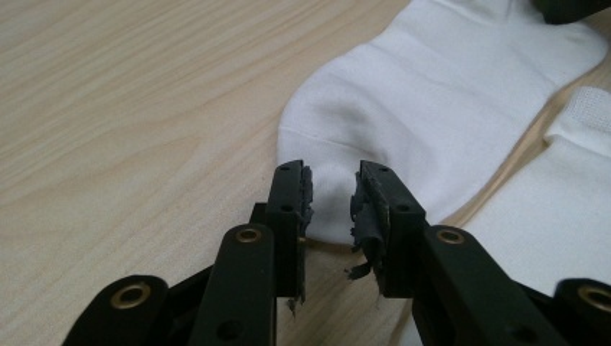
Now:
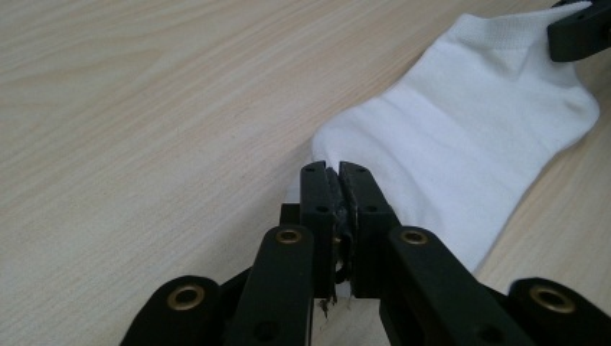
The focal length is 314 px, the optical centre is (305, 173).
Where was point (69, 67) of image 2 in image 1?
[88, 170]
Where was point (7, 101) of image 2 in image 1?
[13, 229]
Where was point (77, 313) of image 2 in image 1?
out of view
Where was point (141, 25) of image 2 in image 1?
[175, 100]
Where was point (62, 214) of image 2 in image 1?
out of view
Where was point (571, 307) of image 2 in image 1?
on the gripper
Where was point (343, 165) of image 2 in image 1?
on the gripper
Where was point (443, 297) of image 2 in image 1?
on the gripper
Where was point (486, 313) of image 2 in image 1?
on the gripper
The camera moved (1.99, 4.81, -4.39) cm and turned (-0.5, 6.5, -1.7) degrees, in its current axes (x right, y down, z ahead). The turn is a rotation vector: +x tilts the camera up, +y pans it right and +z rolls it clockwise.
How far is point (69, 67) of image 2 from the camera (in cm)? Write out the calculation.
In image 1: (88, 170)
Lens distortion: small
Corrected for the turn = (88, 170) rotated by (0.5, -6.5, 1.7) degrees = (31, 159)
Parallax in y = 159 - 67 = 92 px
Pixels from centre = 159 - 173 = -14 px
Depth = (focal length × move down - pixels from centre × move ahead) / parallax = (314 × 4.81 - (-14) × (-4.39)) / 92 = (1510.34 - 61.46) / 92 = 1448.88 / 92 = 15.7 cm
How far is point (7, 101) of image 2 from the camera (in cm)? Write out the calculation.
In image 1: (13, 229)
Lens distortion: small
Corrected for the turn = (13, 229) rotated by (0.5, -6.5, 1.7) degrees = (-63, 223)
Parallax in y = 223 - 101 = 122 px
Pixels from centre = 223 - 173 = 50 px
Depth = (focal length × move down - pixels from centre × move ahead) / parallax = (314 × 4.81 - 50 × (-4.39)) / 122 = (1510.34 - (-219.5)) / 122 = 1729.84 / 122 = 14.2 cm
